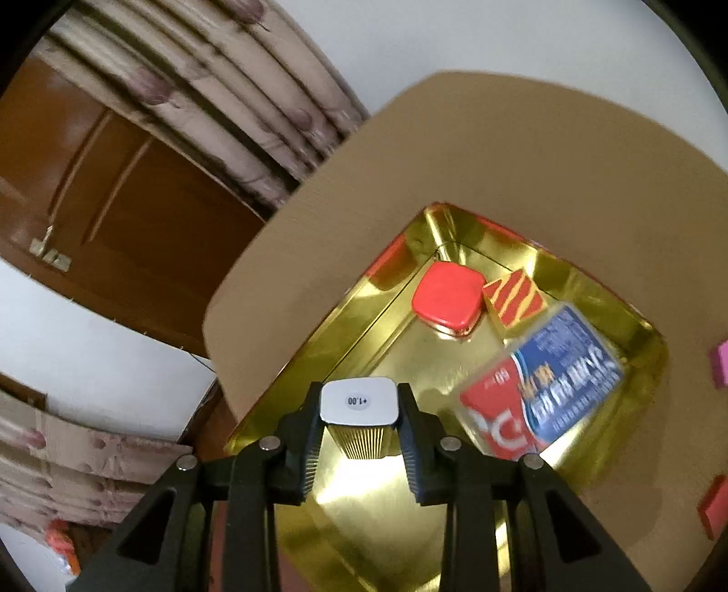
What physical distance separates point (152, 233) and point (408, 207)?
0.78 m

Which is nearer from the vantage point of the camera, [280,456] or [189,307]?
[280,456]

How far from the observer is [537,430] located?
109mm

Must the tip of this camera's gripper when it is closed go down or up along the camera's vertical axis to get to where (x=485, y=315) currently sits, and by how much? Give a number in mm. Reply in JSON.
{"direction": "up", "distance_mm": 35}

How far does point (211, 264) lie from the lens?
83.2 cm

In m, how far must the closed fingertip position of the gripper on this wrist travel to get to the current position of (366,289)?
0.07

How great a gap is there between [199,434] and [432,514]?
1430mm

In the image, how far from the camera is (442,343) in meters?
0.18

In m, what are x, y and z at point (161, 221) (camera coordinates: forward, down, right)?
(0.643, -0.273, -0.589)

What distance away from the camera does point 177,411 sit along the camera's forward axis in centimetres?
107.1

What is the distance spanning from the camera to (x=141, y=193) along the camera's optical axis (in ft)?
1.83

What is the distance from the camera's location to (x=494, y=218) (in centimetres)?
20.4

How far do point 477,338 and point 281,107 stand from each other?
0.71 meters

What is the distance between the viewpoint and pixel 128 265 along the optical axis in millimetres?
627

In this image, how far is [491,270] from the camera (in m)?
0.18

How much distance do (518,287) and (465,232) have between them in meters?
0.05

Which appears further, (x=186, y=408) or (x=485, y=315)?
(x=186, y=408)

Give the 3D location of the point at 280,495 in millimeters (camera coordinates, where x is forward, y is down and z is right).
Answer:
(63, 50, -22)

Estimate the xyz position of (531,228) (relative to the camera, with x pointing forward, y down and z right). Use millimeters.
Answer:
(185, -67, 136)

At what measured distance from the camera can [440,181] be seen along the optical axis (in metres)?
0.25

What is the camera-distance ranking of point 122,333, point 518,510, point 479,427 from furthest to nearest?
point 122,333 > point 479,427 > point 518,510

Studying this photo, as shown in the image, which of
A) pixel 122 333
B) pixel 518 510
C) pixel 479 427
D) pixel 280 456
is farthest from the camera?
pixel 122 333

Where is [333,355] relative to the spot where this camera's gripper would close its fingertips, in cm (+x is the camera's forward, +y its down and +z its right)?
(6.8, -0.7, -2.0)

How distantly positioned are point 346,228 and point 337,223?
16mm

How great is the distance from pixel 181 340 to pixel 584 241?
111.6cm

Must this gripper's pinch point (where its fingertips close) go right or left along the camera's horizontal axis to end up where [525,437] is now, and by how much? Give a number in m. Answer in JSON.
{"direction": "right", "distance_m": 0.080}

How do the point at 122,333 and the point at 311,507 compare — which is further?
the point at 122,333
